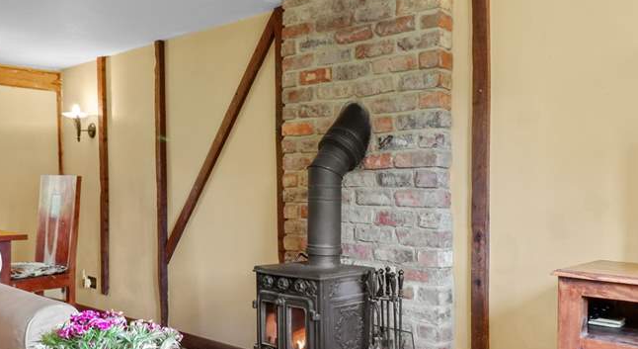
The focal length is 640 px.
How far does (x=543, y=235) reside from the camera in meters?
2.74

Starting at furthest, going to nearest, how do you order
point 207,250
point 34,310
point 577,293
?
point 207,250
point 34,310
point 577,293

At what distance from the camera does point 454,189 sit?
304cm

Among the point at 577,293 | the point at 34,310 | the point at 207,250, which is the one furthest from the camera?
the point at 207,250

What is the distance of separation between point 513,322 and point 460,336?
0.28 metres

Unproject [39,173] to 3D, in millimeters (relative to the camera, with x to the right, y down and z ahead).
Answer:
(-2526, -1, 5953)

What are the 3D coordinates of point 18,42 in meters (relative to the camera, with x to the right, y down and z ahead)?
(-2.22, -0.97, 4.92)

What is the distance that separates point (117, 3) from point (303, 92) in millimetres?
1273

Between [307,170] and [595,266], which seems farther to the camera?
[307,170]

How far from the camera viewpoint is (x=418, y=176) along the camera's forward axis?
9.99 feet

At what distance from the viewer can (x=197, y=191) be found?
4485 millimetres

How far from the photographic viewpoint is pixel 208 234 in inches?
175

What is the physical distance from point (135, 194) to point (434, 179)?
291 centimetres

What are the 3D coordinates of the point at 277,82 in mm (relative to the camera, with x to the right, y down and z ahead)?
(-248, -545, 3908)

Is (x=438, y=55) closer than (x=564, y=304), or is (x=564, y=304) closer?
(x=564, y=304)

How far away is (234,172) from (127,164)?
1371 mm

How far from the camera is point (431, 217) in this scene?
299cm

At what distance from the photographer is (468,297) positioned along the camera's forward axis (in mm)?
2970

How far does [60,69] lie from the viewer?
6015mm

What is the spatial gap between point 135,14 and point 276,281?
210 centimetres

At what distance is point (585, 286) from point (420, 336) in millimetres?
1059

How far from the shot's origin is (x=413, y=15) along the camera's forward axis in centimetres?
308

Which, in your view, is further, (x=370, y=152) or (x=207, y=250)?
(x=207, y=250)
